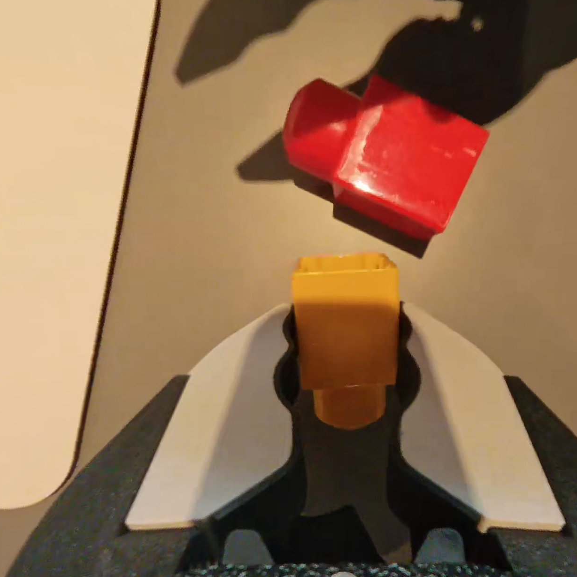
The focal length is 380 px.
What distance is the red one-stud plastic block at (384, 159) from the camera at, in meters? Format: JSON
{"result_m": 0.115}
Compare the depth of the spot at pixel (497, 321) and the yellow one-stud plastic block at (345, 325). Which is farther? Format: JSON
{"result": "spot at pixel (497, 321)"}
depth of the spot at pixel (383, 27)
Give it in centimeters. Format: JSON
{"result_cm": 14.4}
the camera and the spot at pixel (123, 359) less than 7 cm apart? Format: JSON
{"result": false}
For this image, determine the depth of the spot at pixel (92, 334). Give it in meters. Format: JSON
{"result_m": 0.159}
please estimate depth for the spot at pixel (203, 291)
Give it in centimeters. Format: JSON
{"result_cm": 15.6}
